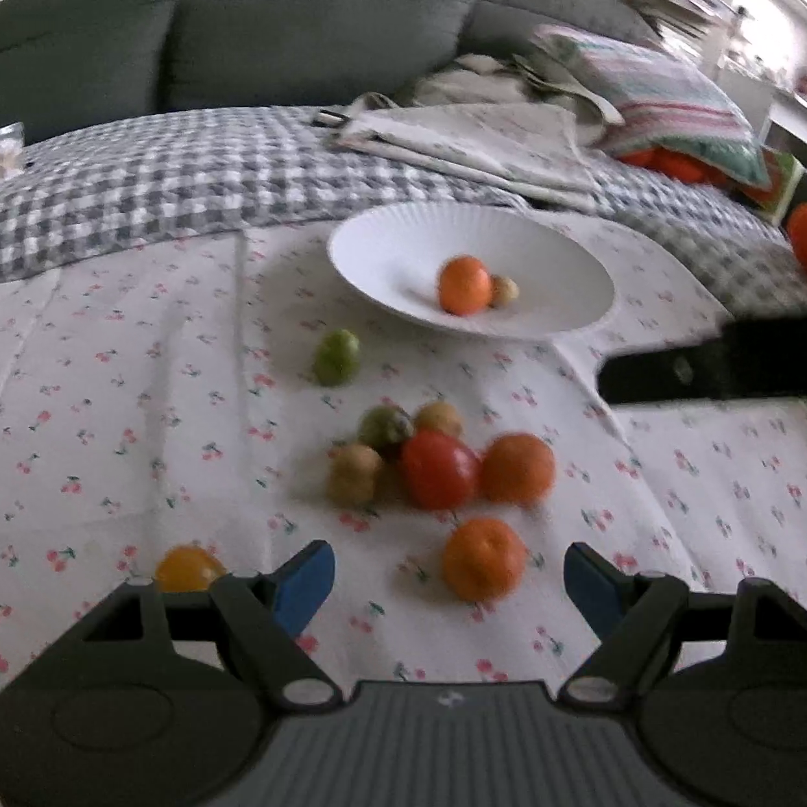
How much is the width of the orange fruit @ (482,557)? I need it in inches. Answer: 1.4 in
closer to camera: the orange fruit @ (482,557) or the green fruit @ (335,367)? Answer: the orange fruit
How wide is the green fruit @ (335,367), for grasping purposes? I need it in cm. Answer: 2.5 cm
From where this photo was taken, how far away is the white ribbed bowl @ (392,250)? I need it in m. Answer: 0.366 m
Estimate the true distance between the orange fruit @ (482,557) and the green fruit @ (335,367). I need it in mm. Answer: 143 mm
